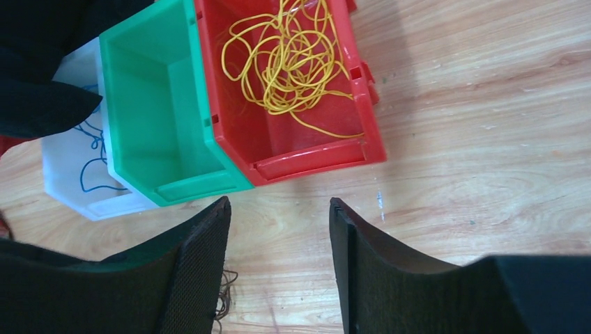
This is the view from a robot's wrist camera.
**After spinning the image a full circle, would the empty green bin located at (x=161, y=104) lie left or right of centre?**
Left

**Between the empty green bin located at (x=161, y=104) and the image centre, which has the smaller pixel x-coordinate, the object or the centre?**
The object

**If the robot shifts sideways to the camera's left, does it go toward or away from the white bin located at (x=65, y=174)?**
Toward

